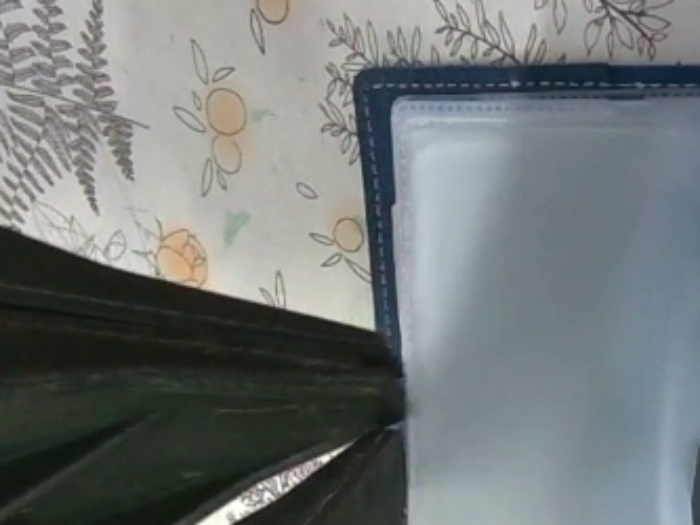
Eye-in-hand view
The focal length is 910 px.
**Question:** How far does the camera sit from the spot at [131, 68]? (Unit: cm)
**Answer:** Approximately 24.4 cm.

**Question:** What depth would a depth sensor at the camera report for the spot at [7, 7]? (Unit: cm)
**Answer:** Approximately 27.0 cm.

**Question:** Tell me the distance between the camera and the spot at [637, 280]. (Unit: cm)
**Answer:** Approximately 14.0 cm.

**Question:** Distance of the spot at [87, 431] from camera < 6 cm? Yes or no?
**Answer:** No.

**Question:** Of the spot at [139, 59] and the spot at [318, 332], which lies nearer to the camera?
**Answer:** The spot at [318, 332].

